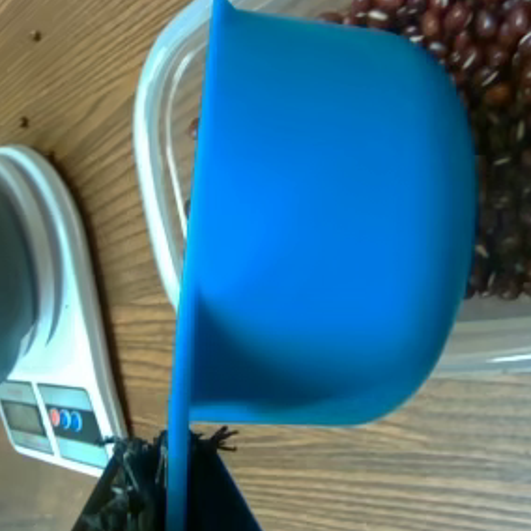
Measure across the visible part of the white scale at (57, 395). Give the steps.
Actual size ≈ 21.6 cm
Opposite edges: (5, 148), (72, 469)
Apparent size = √((72 − 5)² + (469 − 148)²) = 328 px
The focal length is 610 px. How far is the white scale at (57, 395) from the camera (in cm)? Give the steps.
Distance from the camera = focal length × actual size ÷ apparent size = 610 × 21.6 ÷ 328 = 40.2 cm
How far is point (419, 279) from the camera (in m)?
0.100
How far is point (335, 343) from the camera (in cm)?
10.0
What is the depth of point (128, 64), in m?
0.326
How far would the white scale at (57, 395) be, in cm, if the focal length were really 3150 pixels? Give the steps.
Distance from the camera = focal length × actual size ÷ apparent size = 3150 × 21.6 ÷ 328 = 207.4 cm
